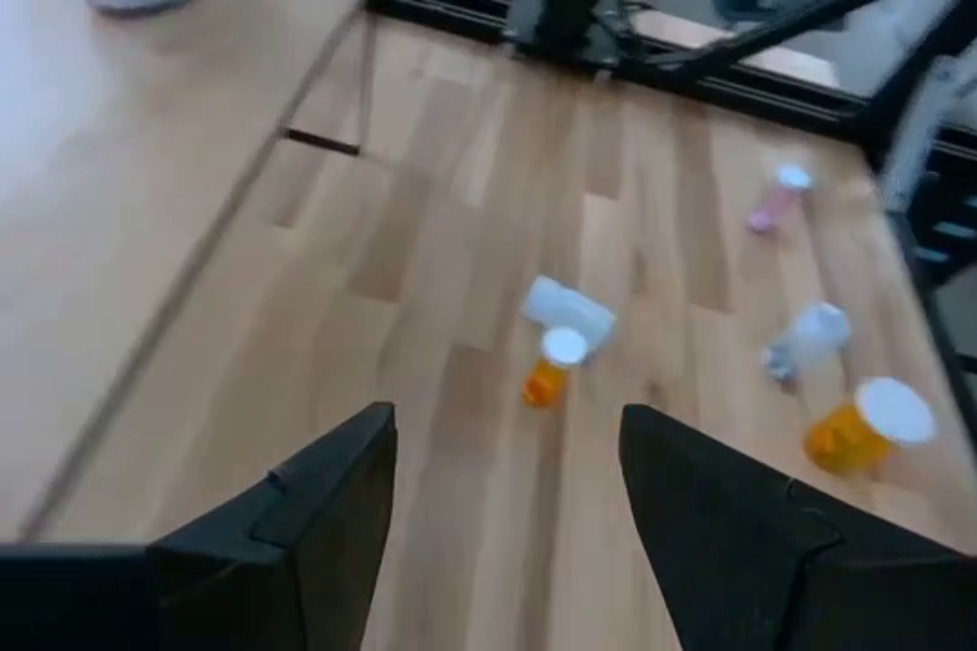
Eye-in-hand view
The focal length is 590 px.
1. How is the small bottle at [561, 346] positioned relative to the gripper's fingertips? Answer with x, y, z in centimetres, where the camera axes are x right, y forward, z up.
(4.6, 24.0, 1.0)
